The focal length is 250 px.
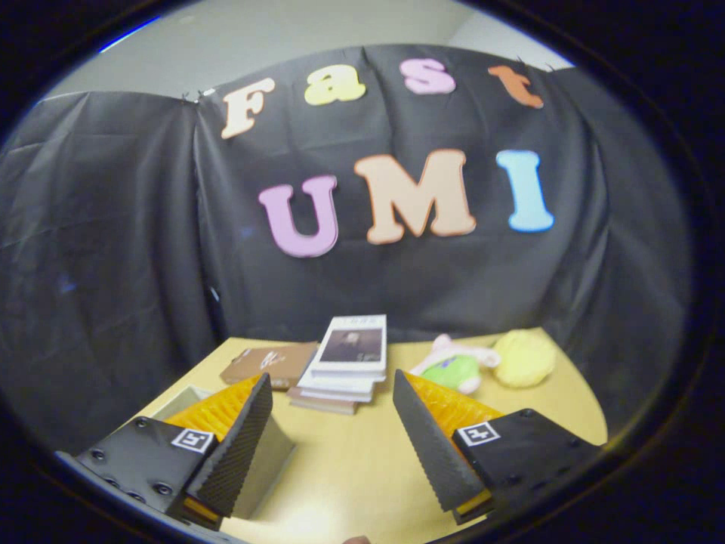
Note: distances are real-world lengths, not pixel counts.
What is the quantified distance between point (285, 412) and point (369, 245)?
2.072 ft

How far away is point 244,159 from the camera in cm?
82.9

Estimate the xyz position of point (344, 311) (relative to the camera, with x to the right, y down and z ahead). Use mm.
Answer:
(-65, 171, 921)

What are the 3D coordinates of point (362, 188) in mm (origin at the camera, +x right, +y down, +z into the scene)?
(7, -316, 778)

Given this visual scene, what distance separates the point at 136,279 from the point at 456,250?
1.097 metres

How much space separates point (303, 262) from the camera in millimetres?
901

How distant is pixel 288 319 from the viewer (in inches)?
38.08

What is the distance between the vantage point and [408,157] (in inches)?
28.20

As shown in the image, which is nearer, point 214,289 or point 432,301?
point 432,301

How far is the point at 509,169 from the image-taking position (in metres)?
0.635

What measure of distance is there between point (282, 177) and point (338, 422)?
90.0 cm

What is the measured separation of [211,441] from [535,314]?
0.923 metres

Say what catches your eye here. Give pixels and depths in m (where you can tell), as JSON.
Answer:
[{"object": "table", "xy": [343, 469]}, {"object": "storage box", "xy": [276, 453], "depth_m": 0.282}]

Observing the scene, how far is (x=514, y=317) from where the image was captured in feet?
2.373

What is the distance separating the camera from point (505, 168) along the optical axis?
64.0 cm

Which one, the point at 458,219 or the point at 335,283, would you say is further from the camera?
the point at 335,283

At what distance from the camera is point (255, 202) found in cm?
87.6
